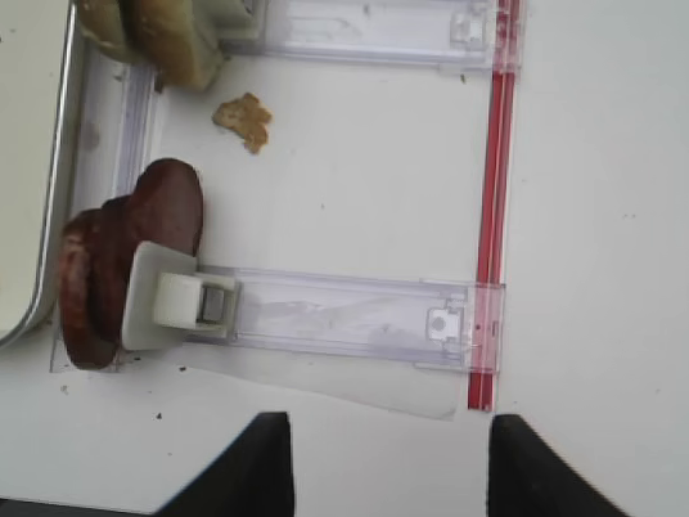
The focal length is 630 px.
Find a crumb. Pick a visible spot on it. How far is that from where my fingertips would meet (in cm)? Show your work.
Where the fingertips would meet: pixel (390, 462), depth ≈ 11.9 cm
Crumb: pixel (243, 116), depth ≈ 28.1 cm
Forward = object depth − fingertip depth = 28.1 − 11.9 = 16.2 cm
Right of the fingertips ≈ -6.6 cm
Down from the fingertips ≈ -11.0 cm
Total distance = √(forward² + right² + down²) = √(16.2² + (-6.6)² + (-11.0)²) = 20.7 cm
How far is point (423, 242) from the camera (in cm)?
27.4
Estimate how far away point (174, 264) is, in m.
0.243
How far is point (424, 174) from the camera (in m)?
0.276
